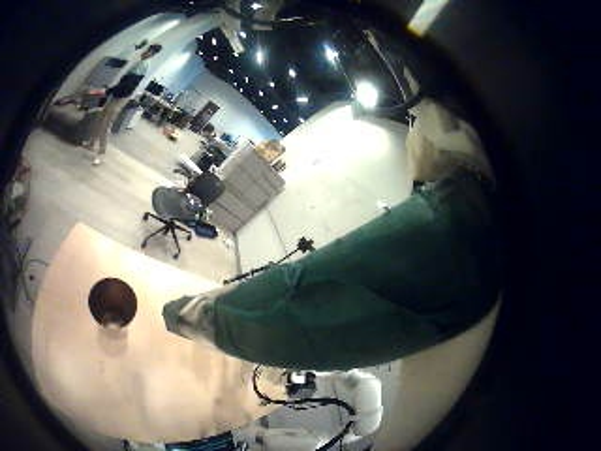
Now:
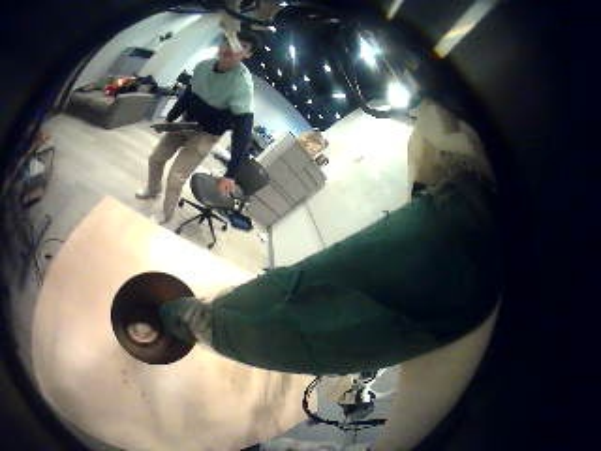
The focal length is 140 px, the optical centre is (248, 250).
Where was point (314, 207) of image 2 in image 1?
[275, 211]
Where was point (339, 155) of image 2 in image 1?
[296, 159]
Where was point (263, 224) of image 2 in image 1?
[228, 231]
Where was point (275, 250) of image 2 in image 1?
[241, 256]
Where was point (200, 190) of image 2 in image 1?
[161, 203]
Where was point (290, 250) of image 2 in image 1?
[255, 255]
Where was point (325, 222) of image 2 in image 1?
[286, 225]
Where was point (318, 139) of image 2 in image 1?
[275, 146]
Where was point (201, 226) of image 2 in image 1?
[166, 238]
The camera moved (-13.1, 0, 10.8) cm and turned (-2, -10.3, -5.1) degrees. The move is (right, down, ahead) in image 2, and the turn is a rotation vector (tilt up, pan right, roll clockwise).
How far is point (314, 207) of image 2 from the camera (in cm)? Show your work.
In image 1: (275, 211)
Lens distortion: small
Corrected for the turn = (275, 211) rotated by (2, 10.3, 5.1) degrees = (307, 207)
Shift in x = 307 - 314 = -7 px, too small to triangulate
Depth by eye ≈ 197.2 cm
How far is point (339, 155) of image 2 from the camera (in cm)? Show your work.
In image 1: (296, 159)
Lens distortion: too large to triangulate
Depth by eye ≈ 194.7 cm
